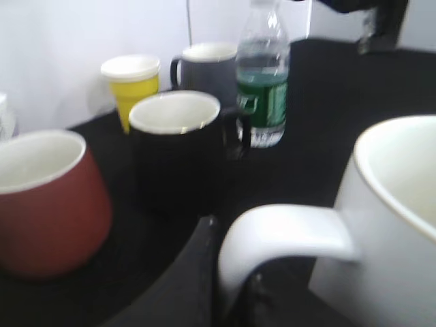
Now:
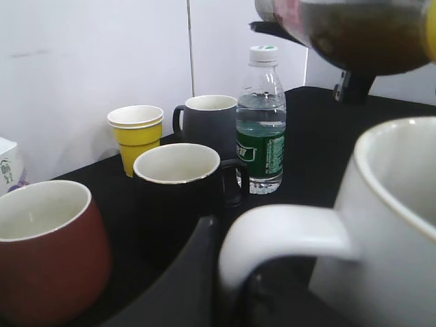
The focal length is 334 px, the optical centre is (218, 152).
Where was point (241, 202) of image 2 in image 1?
[243, 153]
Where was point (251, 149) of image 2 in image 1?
[253, 98]
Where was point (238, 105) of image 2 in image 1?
[238, 52]
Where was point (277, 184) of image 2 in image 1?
[280, 135]
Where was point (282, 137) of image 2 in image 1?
[285, 85]
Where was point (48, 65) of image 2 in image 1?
[34, 13]
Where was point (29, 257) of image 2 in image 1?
[24, 208]
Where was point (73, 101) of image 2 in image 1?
[64, 52]
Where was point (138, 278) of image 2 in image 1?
[139, 229]
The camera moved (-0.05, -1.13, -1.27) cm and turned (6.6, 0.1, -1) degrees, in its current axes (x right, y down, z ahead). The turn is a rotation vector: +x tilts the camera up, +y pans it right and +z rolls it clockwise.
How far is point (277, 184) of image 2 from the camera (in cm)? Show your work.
In image 1: (280, 135)
Lens distortion: small
Corrected for the turn = (280, 135) rotated by (-6.6, -0.1, 1) degrees = (279, 175)
Shift in y = 175 - 184 = -9 px, too small to triangulate
Depth by eye ≈ 42.3 cm
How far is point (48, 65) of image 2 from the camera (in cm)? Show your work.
In image 1: (34, 13)
Lens distortion: small
Corrected for the turn = (34, 13) rotated by (-6.6, -0.1, 1) degrees = (43, 53)
Shift in y = 53 - 65 = -12 px
Pixels from centre = 53 - 152 = -99 px
Depth = (focal length * move down - pixels from centre * move ahead) / shift = (334 * (-1.13) - (-99) * (-1.27)) / (-12) = (-377.42 - 125.73) / (-12) = -503.15 / (-12) = 41.9 cm
